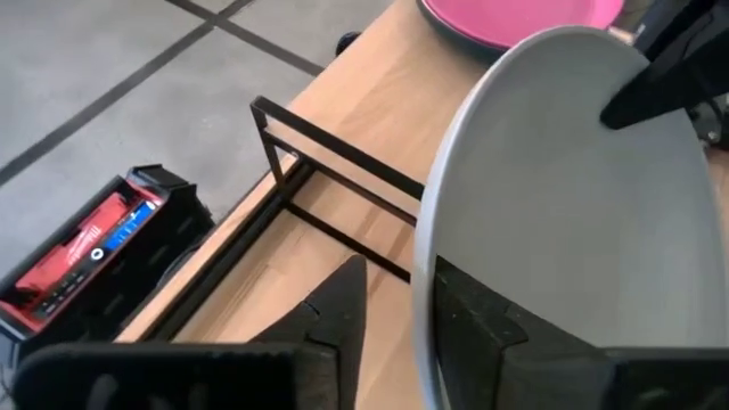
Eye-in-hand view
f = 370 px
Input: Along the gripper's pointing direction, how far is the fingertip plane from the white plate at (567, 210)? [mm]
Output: Approx. 57 mm
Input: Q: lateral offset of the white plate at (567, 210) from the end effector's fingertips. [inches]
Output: 3.1 in right
